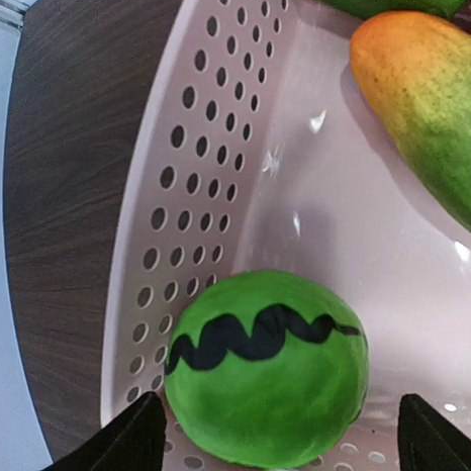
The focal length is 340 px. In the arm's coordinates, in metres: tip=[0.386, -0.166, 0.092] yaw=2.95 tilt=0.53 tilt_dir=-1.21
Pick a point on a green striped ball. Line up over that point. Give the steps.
Green striped ball: pixel (264, 370)
Going straight down, the gripper lands at: (281, 413)
Offset right in the picture: about -0.005 m
Offset up in the picture: about 0.014 m
Picture right, in the arm's axes = (cos(yaw), sin(yaw)) = (cos(2.95), sin(2.95)) = (-0.982, 0.190)
Picture up, in the arm's axes = (-sin(yaw), cos(yaw)) = (-0.190, -0.982)
Move = offset right * picture right + offset up * picture up = -0.005 * (-0.982, 0.190) + 0.014 * (-0.190, -0.982) = (0.002, -0.015) m
Goal = tip + move = (0.386, -0.166) + (0.002, -0.015) = (0.388, -0.181) m
Distance to move = sqrt(0.002^2 + (-0.015)^2) = 0.015 m
Lined up before moving (within 0.02 m)? 0.015 < 0.02, so yes
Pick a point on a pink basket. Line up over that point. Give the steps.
Pink basket: pixel (188, 168)
Going straight down, the gripper lands at: (281, 413)
Offset right in the picture: about -0.041 m
Offset up in the picture: about 0.080 m
Picture right, in the arm's axes = (cos(yaw), sin(yaw)) = (cos(2.95), sin(2.95)) = (-0.982, 0.190)
Picture up, in the arm's axes = (-sin(yaw), cos(yaw)) = (-0.190, -0.982)
Move = offset right * picture right + offset up * picture up = -0.041 * (-0.982, 0.190) + 0.080 * (-0.190, -0.982) = (0.025, -0.086) m
Goal = tip + move = (0.386, -0.166) + (0.025, -0.086) = (0.411, -0.252) m
Distance to move = sqrt(0.025^2 + (-0.086)^2) = 0.090 m
Lined up before moving (within 0.02 m)? 0.090 >= 0.02, so no
